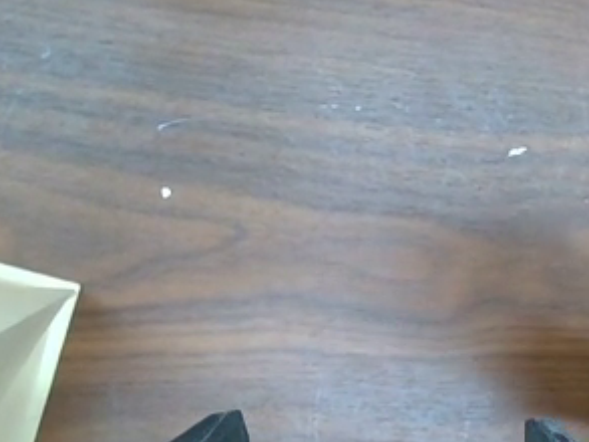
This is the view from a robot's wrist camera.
Input: Depth of the point at (129, 386) from the viewer? (in centimeters) No need to be exact. Leave out the unit.
Output: 33
Input: Depth of the point at (179, 388) from the viewer? (in centimeters) No need to be exact. Leave out the unit.
Output: 33
Input: Depth of the point at (105, 89) from the viewer? (in centimeters) No need to be exact. Leave out the unit.
Output: 33
Input: Depth of the point at (212, 111) from the viewer? (in centimeters) No need to be exact. Leave out the unit.
Output: 33
Input: Depth of the point at (105, 91) from the viewer? (in centimeters) No need to be exact. Leave out the unit.
Output: 33
